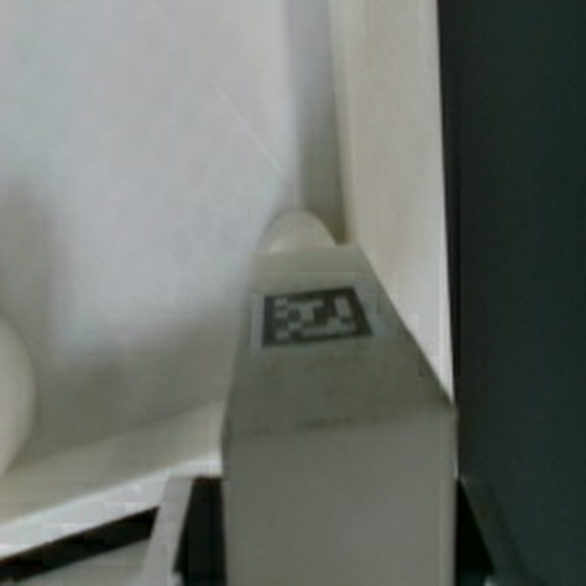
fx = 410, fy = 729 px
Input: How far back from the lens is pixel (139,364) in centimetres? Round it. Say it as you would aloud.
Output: Fifteen centimetres
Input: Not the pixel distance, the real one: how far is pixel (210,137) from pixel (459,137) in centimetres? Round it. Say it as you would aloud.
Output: Nine centimetres
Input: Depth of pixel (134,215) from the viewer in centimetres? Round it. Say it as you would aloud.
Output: Fourteen centimetres
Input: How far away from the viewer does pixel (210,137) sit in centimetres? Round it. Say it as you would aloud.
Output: Fourteen centimetres
